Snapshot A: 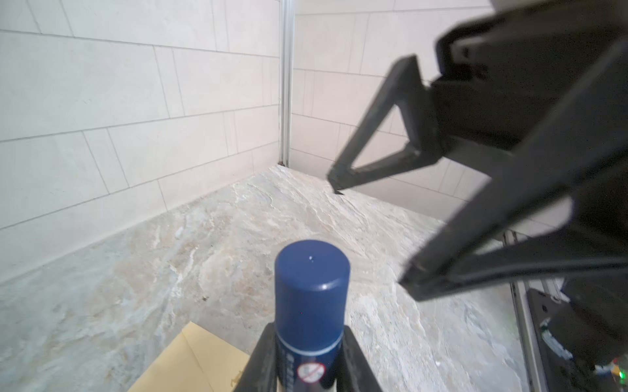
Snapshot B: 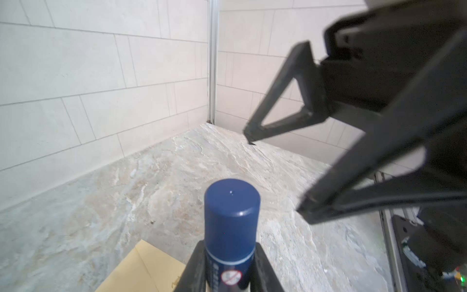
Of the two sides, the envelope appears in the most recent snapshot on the left.
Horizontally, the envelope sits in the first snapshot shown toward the left.
